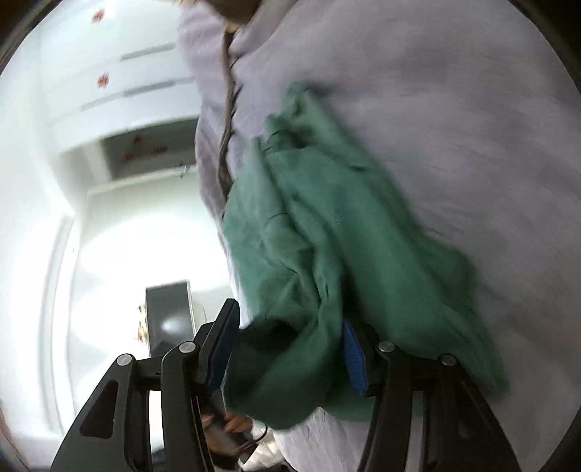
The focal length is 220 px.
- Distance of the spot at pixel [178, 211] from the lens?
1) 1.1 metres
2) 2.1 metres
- 2
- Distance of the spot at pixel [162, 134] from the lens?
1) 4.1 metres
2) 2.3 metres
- 2
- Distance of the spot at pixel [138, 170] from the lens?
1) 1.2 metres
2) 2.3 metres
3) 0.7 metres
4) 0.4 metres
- 2
